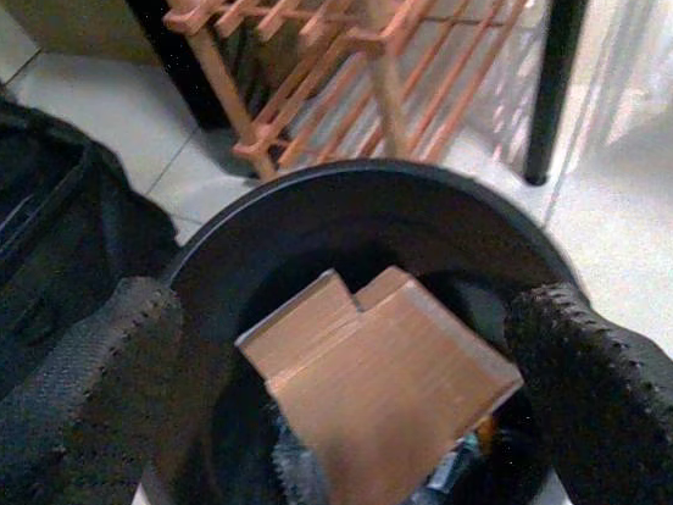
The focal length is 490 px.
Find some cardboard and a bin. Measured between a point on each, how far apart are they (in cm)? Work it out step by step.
Cardboard: pixel (398, 387), depth ≈ 36.2 cm
Bin: pixel (354, 178), depth ≈ 31.7 cm
Gap across the image ≈ 15.0 cm
Depth gap = 36.2 - 31.7 = 4.5 cm
Distance = √(gap across the image² + depth gap²) = √(15.0² + 4.5²) = 15.7 cm
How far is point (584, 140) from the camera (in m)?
0.58
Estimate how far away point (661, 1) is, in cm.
67.0
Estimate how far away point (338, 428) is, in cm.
36.9
